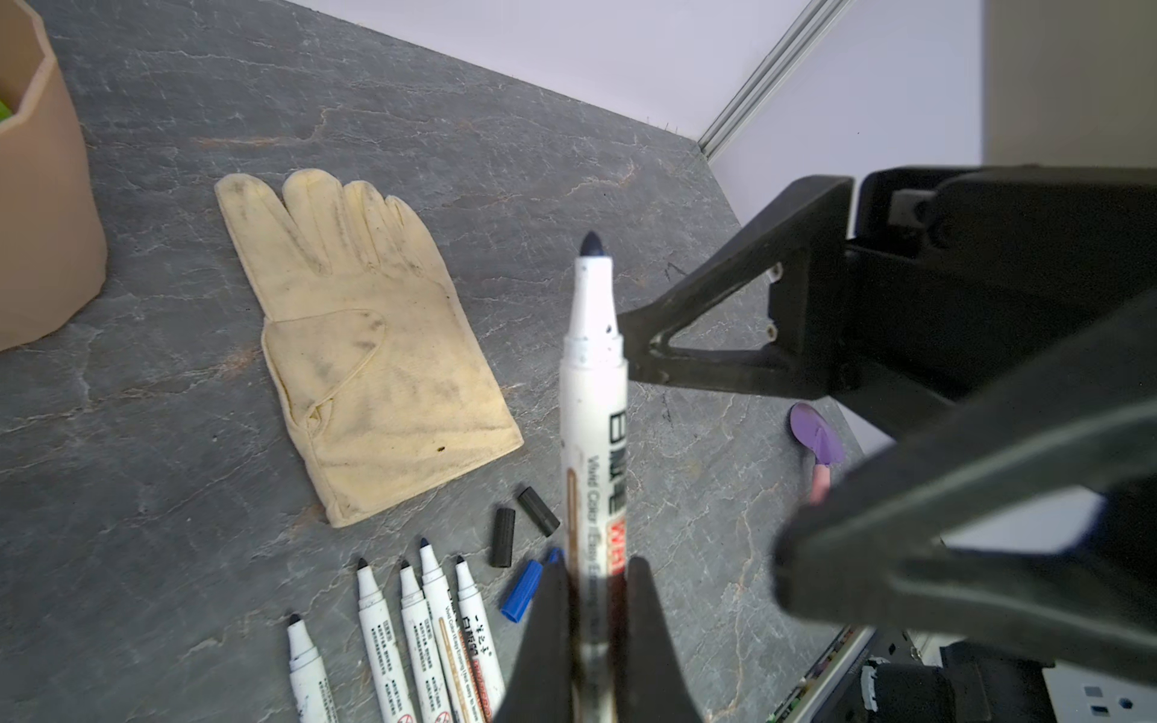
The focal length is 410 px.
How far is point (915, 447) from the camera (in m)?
0.052
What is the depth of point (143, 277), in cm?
24.2
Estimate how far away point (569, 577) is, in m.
0.076
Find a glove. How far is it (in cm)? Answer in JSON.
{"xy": [395, 413], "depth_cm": 27.5}
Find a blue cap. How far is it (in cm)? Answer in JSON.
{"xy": [516, 604], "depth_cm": 25.6}
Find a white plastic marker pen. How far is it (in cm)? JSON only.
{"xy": [592, 372], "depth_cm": 7.3}
